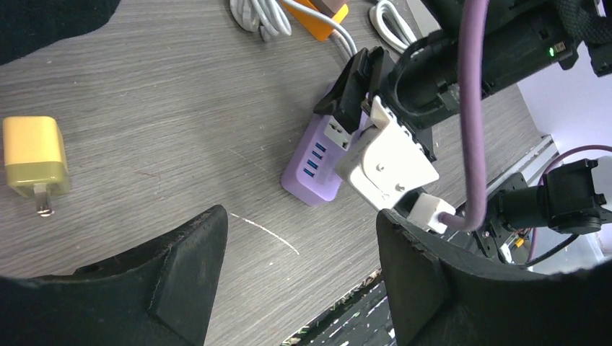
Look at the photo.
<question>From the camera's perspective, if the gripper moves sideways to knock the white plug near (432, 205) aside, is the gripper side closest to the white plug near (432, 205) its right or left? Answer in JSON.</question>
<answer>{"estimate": "right"}</answer>
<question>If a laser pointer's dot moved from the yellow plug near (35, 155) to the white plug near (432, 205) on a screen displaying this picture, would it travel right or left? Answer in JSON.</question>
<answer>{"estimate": "right"}</answer>
